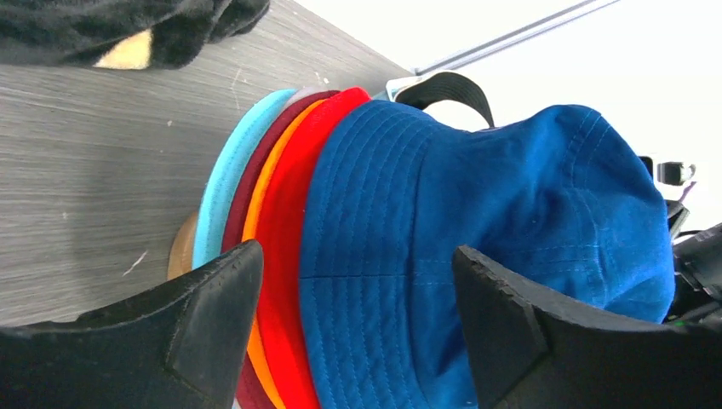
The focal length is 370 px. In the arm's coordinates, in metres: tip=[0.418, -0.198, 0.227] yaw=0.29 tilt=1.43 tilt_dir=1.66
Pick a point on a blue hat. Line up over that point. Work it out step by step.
Blue hat: at (532, 191)
Where the gripper would land: (297, 264)
Offset right in the image ≈ 0.057 m
Offset up in the image ≈ 0.032 m
Image right, in the arm's axes = (cos(yaw), sin(yaw)) = (cos(0.29), sin(0.29)) = (0.958, 0.286)
Image up, in the arm's axes = (-sin(yaw), cos(yaw)) = (-0.286, 0.958)
Move = offset right · image right + offset up · image up = 0.057 · (0.958, 0.286) + 0.032 · (-0.286, 0.958) = (0.045, 0.047) m
Target = tip + move = (0.418, -0.198) + (0.045, 0.047) = (0.463, -0.151) m
Length of the move = √(0.045² + 0.047²) = 0.065 m
Lined up before the move (within 0.02 m)? 0.065 ≥ 0.02, so no
